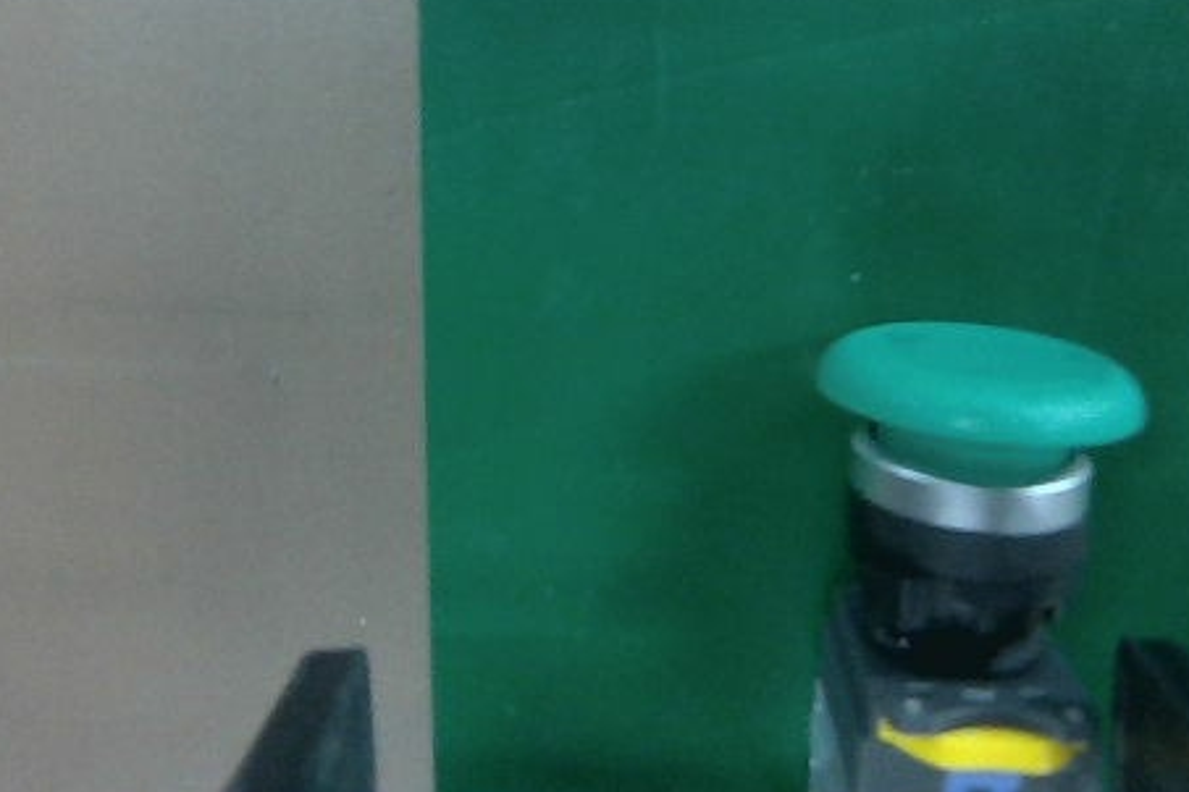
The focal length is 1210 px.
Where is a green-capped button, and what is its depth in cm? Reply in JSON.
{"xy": [988, 405], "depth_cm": 14.0}
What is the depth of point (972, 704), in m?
0.143
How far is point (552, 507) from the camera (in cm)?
16.6
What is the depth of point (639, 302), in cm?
16.1
